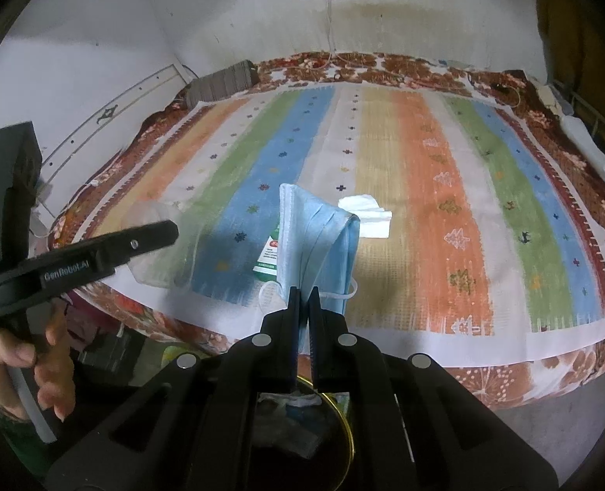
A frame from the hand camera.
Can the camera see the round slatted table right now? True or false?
false
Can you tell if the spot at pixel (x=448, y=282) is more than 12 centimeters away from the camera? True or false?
true
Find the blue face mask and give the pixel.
(x=318, y=243)
